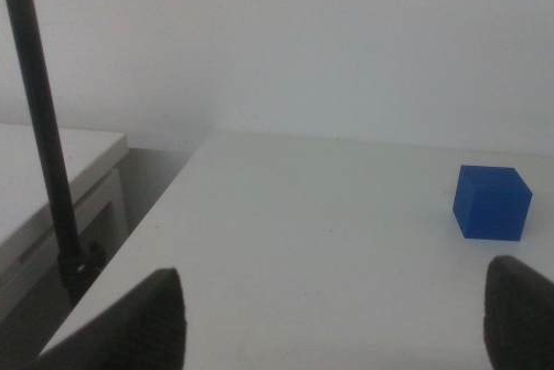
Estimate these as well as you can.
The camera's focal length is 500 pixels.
Input: How far to go forward till I'm level with the dark pole seen at [42, 137]? A rough figure will do.
Output: 320 mm.
Input: right shift needed to reach the dark pole seen at [42, 137]? Reply YES or NO.
Output: NO.
